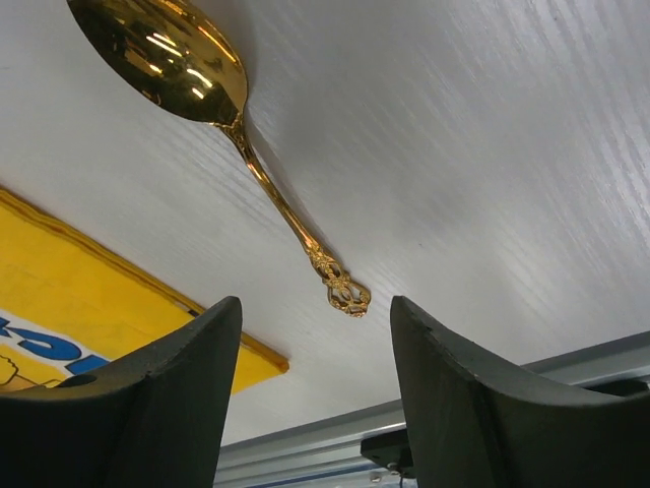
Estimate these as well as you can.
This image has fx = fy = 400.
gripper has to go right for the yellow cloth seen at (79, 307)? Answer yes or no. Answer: no
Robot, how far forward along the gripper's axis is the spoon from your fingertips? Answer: 30mm
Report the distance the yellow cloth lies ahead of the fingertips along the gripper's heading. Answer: 36mm
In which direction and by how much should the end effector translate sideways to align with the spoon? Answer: left by 40mm
